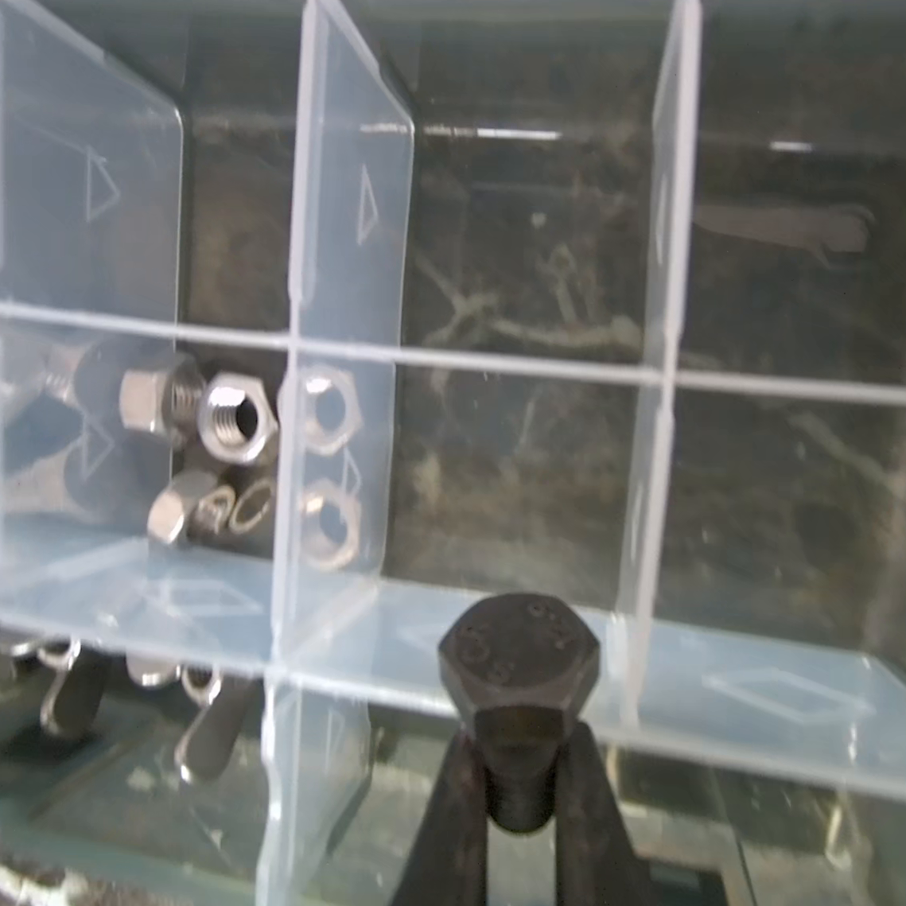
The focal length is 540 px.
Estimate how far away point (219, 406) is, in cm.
15.9
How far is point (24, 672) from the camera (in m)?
0.185
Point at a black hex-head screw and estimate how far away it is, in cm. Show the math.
Pixel: (520, 647)
Opposite edges: (466, 730), (594, 685)
Span in the image = √((594 − 466)² + (730 − 685)²) = 136 px
Physical span ≈ 2.0 cm
Distance from the camera = focal length × physical span / span in the image = 540 × 2.0 / 136 = 7.9 cm
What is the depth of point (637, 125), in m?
0.144
